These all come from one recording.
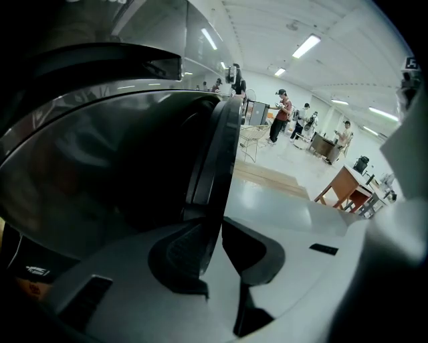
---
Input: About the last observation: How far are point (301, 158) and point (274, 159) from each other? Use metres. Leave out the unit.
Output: 1.12
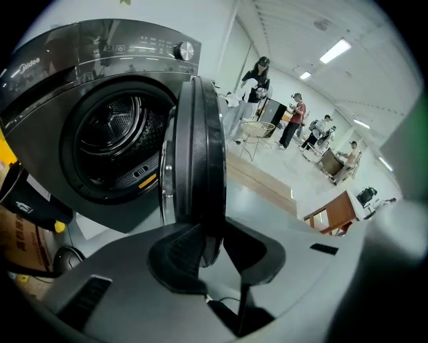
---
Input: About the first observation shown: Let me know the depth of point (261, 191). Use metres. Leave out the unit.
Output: 0.93
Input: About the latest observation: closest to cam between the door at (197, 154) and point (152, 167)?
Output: door at (197, 154)
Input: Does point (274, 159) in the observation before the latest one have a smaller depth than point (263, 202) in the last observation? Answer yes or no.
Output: No
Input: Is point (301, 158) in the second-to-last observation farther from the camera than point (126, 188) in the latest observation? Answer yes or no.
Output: Yes
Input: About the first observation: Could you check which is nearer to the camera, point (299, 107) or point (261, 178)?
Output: point (261, 178)
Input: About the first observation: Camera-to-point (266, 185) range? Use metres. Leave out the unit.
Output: 1.17
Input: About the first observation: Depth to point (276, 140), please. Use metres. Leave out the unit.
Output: 2.98
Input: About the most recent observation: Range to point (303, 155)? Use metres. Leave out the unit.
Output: 2.77
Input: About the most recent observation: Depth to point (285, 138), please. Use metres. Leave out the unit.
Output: 2.67
